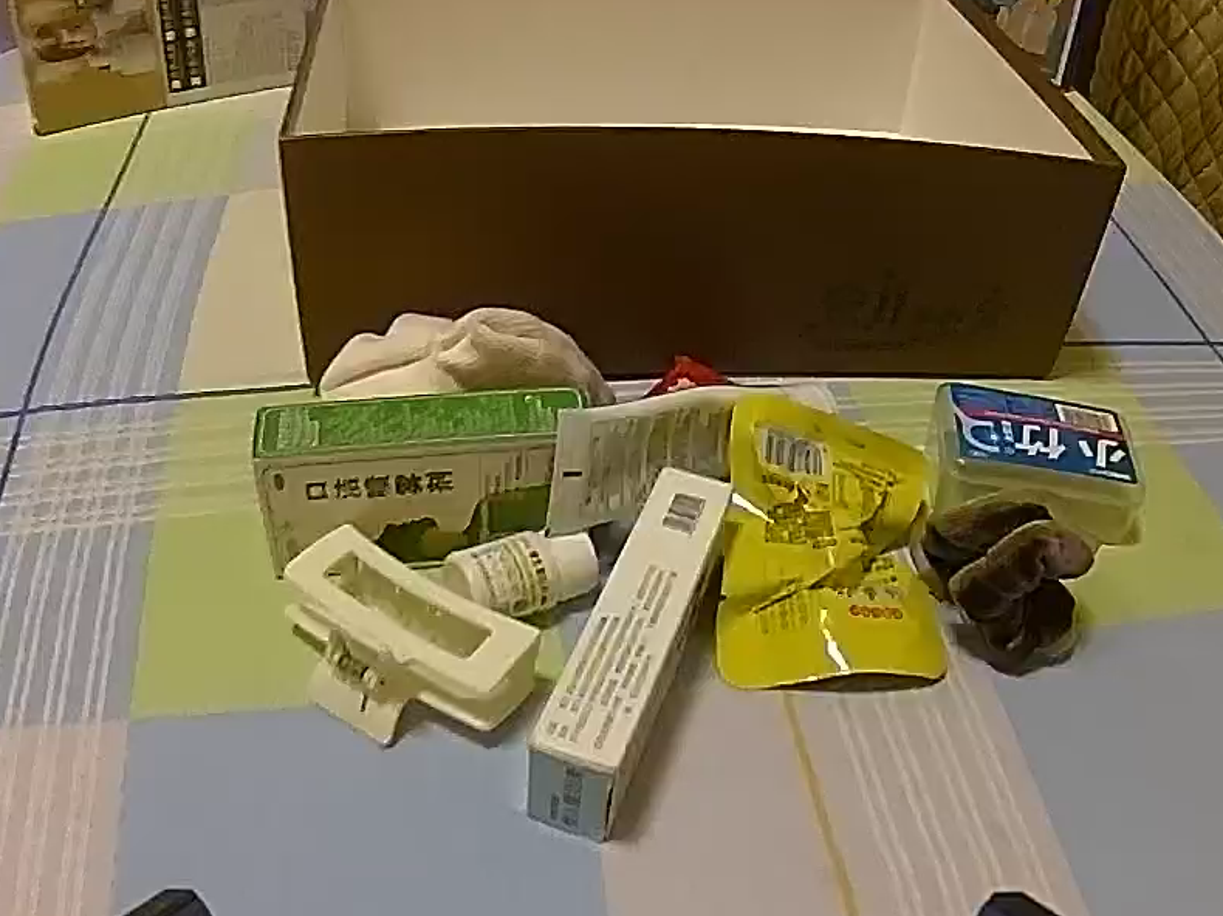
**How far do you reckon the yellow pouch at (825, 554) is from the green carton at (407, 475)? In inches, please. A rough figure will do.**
~6in

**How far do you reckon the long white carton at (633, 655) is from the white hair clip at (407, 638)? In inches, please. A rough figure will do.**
~3in

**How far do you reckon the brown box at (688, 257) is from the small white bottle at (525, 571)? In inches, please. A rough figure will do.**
~6in

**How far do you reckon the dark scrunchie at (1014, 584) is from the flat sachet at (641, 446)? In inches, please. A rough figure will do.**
~5in

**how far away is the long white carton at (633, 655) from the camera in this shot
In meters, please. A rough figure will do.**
Estimated at 0.34m.

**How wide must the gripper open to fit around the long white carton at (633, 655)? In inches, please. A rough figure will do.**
Best guess: 1in.

